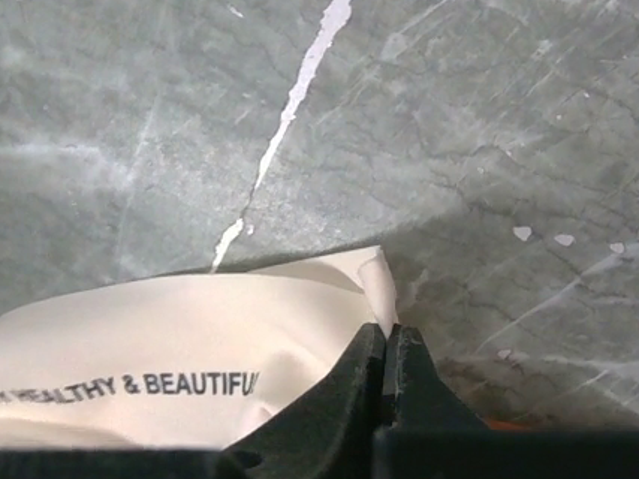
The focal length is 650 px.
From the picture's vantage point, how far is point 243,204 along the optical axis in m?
0.191

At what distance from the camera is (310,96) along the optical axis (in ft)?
0.573

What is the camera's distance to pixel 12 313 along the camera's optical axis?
0.771 feet

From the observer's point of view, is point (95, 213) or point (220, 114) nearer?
point (220, 114)

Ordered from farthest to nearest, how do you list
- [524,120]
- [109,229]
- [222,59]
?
[109,229] → [222,59] → [524,120]

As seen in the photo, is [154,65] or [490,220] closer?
[490,220]

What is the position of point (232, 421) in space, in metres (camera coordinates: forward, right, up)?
(0.209, -0.026, -0.057)

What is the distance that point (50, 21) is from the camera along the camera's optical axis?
7.75 inches

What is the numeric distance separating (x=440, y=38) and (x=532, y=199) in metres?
0.046

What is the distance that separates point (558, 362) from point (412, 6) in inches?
3.97

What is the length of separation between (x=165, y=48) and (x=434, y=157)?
80mm

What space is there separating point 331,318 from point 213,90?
0.231 ft

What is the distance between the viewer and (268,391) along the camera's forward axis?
0.197m

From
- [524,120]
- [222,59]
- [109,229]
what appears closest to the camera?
[524,120]

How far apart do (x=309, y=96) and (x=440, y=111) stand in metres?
0.036

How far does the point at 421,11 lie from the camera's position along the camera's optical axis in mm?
158

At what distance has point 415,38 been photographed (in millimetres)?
160

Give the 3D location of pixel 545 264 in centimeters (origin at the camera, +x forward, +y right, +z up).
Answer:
(16.4, 5.9, -0.6)

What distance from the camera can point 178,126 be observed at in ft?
0.629

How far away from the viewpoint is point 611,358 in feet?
0.538

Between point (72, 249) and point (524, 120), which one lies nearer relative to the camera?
point (524, 120)

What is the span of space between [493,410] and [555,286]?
4.3 centimetres

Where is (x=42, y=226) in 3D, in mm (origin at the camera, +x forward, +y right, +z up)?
(220, -86, 4)
